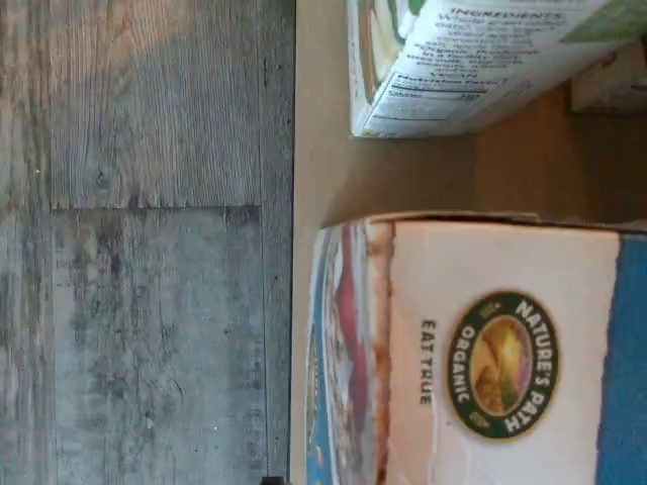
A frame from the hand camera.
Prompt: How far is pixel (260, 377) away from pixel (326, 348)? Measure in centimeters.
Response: about 20.5 centimeters

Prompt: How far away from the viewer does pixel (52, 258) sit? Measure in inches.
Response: about 15.2 inches

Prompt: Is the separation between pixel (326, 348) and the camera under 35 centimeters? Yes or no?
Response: yes

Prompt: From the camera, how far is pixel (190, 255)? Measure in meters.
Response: about 0.387 meters

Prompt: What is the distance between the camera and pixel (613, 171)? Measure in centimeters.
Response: about 31.5 centimeters

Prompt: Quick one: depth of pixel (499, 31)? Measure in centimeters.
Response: about 14.7 centimeters

